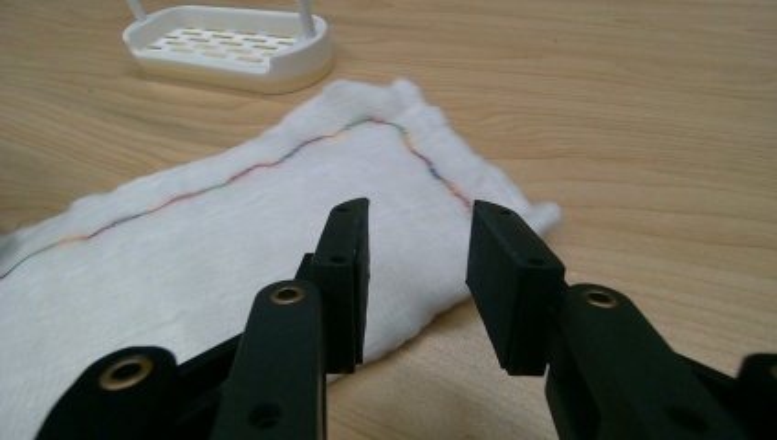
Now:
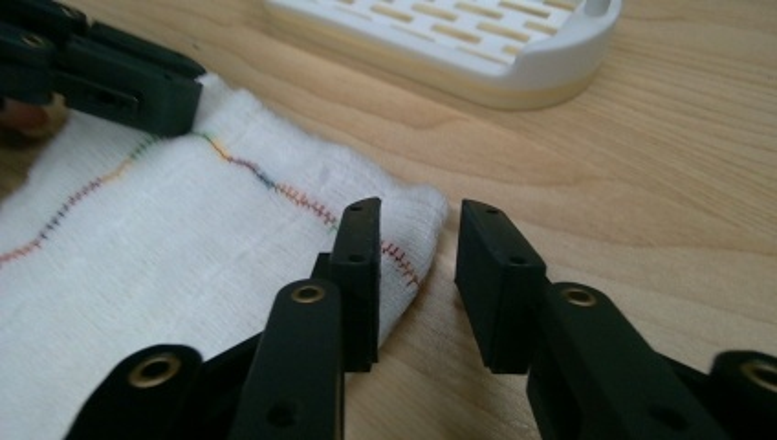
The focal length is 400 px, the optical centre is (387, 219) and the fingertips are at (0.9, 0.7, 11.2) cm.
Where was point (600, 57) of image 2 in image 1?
[326, 57]
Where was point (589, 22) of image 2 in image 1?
[310, 39]
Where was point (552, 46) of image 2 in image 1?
[291, 51]
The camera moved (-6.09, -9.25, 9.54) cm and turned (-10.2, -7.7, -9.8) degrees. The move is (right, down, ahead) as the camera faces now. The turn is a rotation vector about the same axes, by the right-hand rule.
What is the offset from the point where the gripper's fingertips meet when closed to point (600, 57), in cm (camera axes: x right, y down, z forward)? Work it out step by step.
Match in image 1: (326, 57)
Lens distortion: small
Without the rotation = (326, 57) rotated by (10.2, 7.7, 9.8) degrees = (414, -36)
Disparity in x = 414 - 600 = -186 px
Pixels from centre = 414 - 387 = 27 px
Depth = (focal length · move right - pixels from centre · move ahead) / disparity = (400 · (-6.09) - 27 · 9.54) / (-186) = (-2436 - 257.58) / (-186) = -2693.58 / (-186) = 14.5 cm
Right of the camera = (x - centre x) · depth / focal length = (600 - 387) · 14.5 / 400 = 7.7 cm
Down from the camera = (y - centre y) · depth / focal length = (57 - 219) · 14.5 / 400 = -5.9 cm
From the fingertips = (right, down, depth) - fingertips = (7.7, -5.9, 14.5) - (0.9, 0.7, 11.2) = (6.8, -6.6, 3.3) cm
Between the fingers? no
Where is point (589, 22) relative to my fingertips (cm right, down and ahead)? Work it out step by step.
Match in image 1: (310, 39)
Lens distortion: small
Without the rotation = (310, 39) rotated by (10.2, 7.7, 9.8) degrees = (400, -59)
Disparity in x = 400 - 589 = -189 px
Pixels from centre = 400 - 387 = 13 px
Depth = (focal length · move right - pixels from centre · move ahead) / disparity = (400 · (-6.09) - 13 · 9.54) / (-189) = (-2436 - 124.02) / (-189) = -2560.02 / (-189) = 13.5 cm
Right of the camera = (x - centre x) · depth / focal length = (589 - 387) · 13.5 / 400 = 6.8 cm
Down from the camera = (y - centre y) · depth / focal length = (22 - 219) · 13.5 / 400 = -6.6 cm
From the fingertips = (right, down, depth) - fingertips = (6.8, -6.6, 13.5) - (0.9, 0.7, 11.2) = (5.9, -7.3, 2.3) cm
Between the fingers? no
